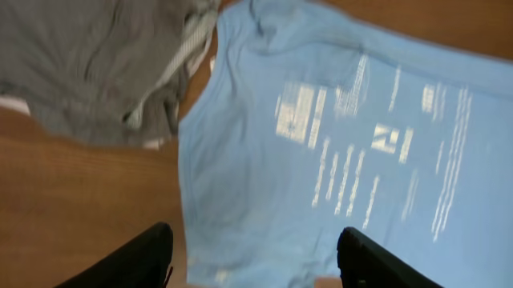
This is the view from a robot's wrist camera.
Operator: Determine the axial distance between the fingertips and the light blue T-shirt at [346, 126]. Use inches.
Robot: roughly 13.1 inches
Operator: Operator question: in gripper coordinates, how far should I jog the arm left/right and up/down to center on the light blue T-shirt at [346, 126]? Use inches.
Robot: right by 5.9 inches, down by 3.6 inches
